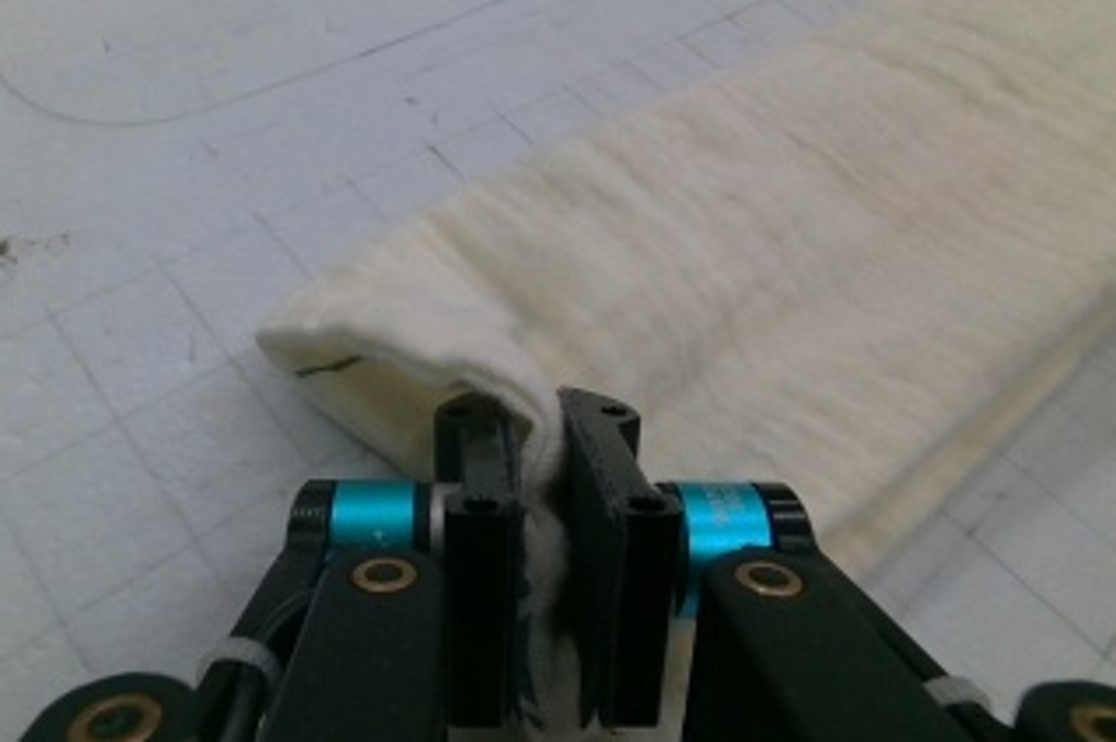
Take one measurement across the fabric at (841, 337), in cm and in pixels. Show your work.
Actual size ≈ 9.9 cm
Endpoints: (674, 99), (947, 489)
Apparent size = √((947 - 674)² + (489 - 99)²) = 476 px
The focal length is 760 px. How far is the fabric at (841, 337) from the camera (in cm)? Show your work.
Depth = focal length · actual size / apparent size = 760 · 9.9 / 476 = 15.8 cm
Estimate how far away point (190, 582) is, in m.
0.107
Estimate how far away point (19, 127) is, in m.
0.148
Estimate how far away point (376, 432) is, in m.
0.097
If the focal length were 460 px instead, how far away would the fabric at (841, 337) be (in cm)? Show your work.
Depth = focal length · actual size / apparent size = 460 · 9.9 / 476 = 9.6 cm
